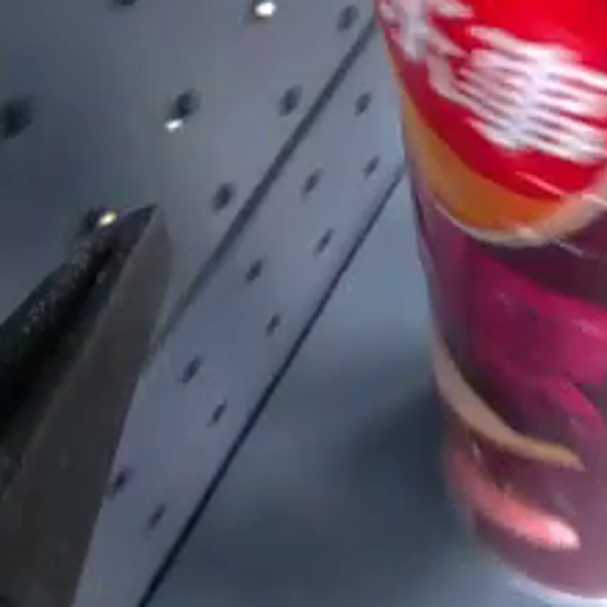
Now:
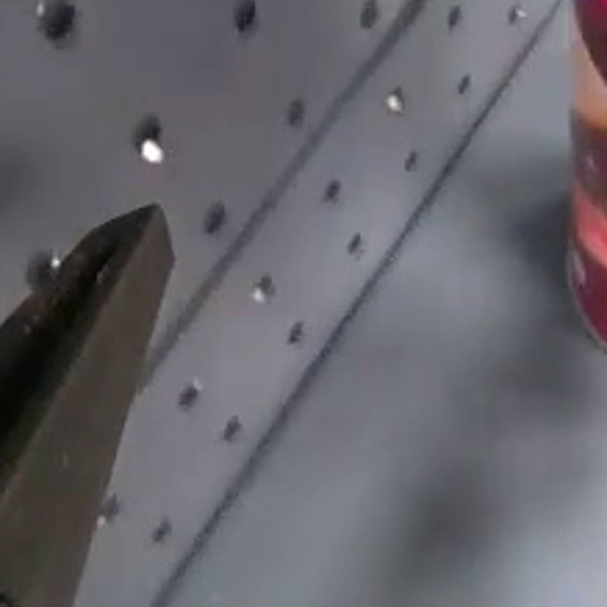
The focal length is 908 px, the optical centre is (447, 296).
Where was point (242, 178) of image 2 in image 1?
hidden
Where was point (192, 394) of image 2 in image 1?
hidden
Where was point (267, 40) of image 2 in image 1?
hidden
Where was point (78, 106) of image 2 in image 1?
out of view
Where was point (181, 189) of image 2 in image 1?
hidden
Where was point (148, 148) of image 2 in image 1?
out of view
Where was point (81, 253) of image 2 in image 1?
on the gripper
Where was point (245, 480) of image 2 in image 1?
out of view
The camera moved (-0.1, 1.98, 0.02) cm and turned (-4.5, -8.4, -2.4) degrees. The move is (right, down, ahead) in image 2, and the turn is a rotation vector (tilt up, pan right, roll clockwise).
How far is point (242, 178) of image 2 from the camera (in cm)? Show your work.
Same point in image 1: hidden, so can't triangulate
Estimated depth ≈ 15.5 cm
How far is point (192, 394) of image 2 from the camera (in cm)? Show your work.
Same point in image 1: hidden, so can't triangulate
Estimated depth ≈ 16.5 cm
